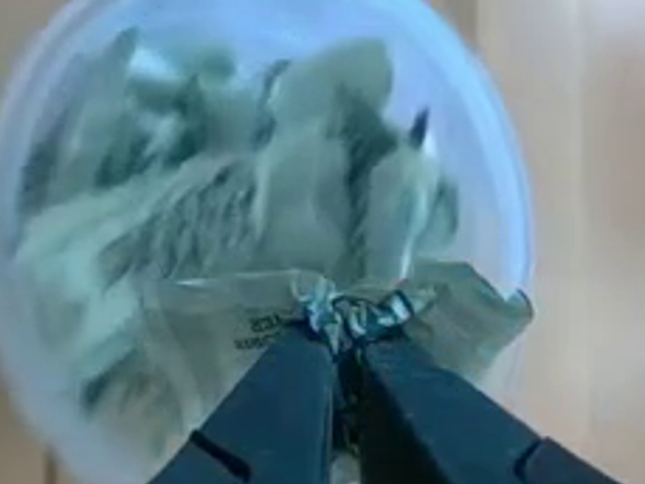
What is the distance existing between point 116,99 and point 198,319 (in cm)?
4.0

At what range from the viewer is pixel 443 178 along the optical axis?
0.182 m

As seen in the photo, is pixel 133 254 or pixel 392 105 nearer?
pixel 133 254

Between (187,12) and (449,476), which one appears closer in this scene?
(449,476)

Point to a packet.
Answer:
[350, 310]

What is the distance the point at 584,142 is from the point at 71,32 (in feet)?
0.692

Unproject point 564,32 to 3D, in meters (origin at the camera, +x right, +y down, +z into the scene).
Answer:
(0.081, -0.071, 0.312)

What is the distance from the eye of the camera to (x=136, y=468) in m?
0.141

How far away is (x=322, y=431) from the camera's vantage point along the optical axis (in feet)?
0.258

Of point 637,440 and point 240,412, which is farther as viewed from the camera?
point 637,440

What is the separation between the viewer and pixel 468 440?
0.076m

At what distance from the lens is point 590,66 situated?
31.6 centimetres

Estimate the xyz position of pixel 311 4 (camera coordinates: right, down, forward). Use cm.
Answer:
(-0.2, -4.5, 17.1)

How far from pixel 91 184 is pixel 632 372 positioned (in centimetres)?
22.4

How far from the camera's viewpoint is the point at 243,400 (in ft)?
0.274

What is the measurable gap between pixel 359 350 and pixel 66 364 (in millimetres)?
57

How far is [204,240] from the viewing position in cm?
15.4

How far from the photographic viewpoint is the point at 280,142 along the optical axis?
0.166 metres
